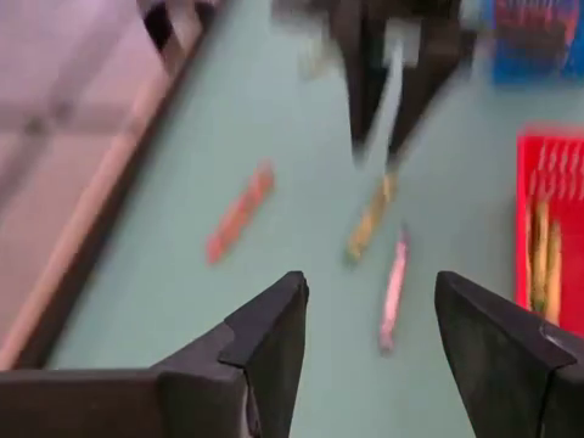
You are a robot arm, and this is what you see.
> Distance from the point at [132, 90] to the point at [420, 415]? Measure in millimeters. Roughly is fine.
Around 1839 millimetres
> What's the depth to the point at [175, 223]? Measure in millimeters. Roughly is fine.
Around 343 millimetres
> From this vantage point, how far off is the point at [420, 415]? Measure in millimeters. Roughly is fine.
Around 238 millimetres
> Say which is more distant from the camera: the point at [335, 144] or the point at [49, 89].
The point at [49, 89]
> For this image, determine the depth of the point at [132, 90]. Measure in millimeters. Roughly is fine.
Around 1771 millimetres
> distance camera the point at [514, 112]
Measure in millimeters. Roughly is fine.
Around 338 millimetres
> If you measured straight from the point at [514, 112] to the point at [49, 89] with a ruler, what would you get? Measure in millimeters. Roughly is fine.
Around 2095 millimetres
